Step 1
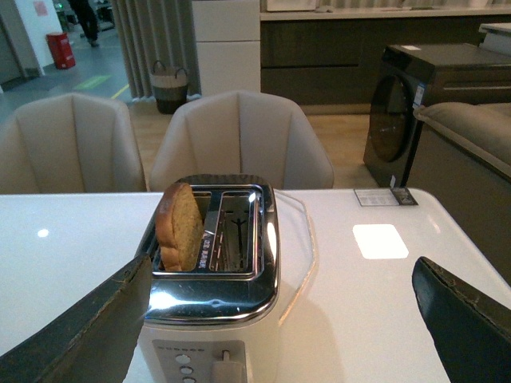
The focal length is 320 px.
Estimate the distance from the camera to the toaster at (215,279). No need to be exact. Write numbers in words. two hundred ninety-two millimetres
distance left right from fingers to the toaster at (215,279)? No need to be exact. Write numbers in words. forty-five millimetres to the left
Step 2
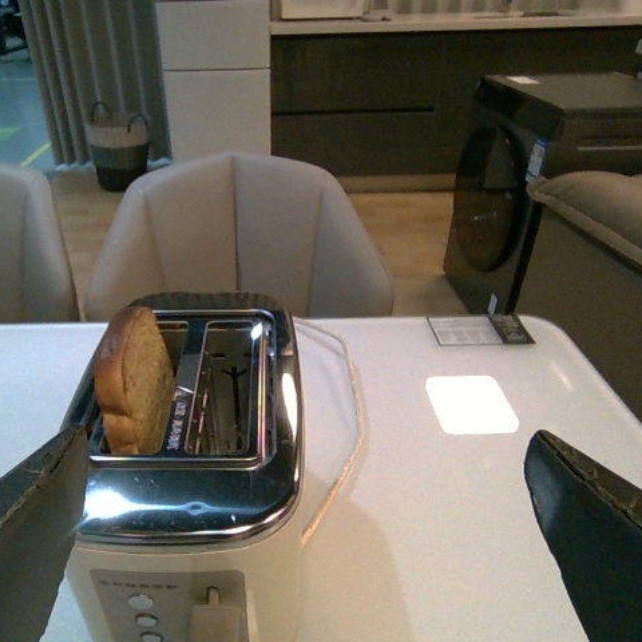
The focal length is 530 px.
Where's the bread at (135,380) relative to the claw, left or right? left
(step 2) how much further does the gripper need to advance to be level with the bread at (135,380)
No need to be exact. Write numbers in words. one hundred ninety-eight millimetres
